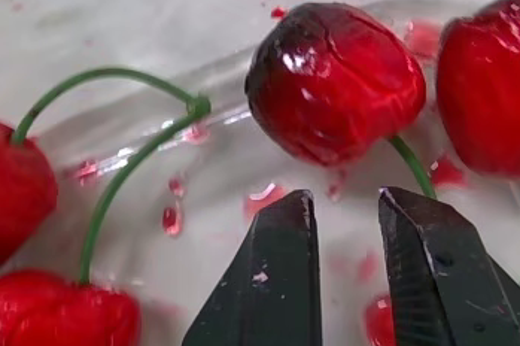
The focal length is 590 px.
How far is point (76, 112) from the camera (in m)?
0.125
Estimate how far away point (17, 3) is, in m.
0.132
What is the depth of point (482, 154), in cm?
10.7
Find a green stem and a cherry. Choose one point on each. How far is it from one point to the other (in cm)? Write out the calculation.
Green stem: at (134, 164), depth ≈ 12.1 cm
Cherry: at (333, 84), depth ≈ 10.0 cm
Difference across the image ≈ 4.2 cm
Depth difference = 12.1 - 10.0 = 2.1 cm
Straight-line distance = √(difference across the image² + depth difference²) = √(4.2² + 2.1²) = 4.7 cm
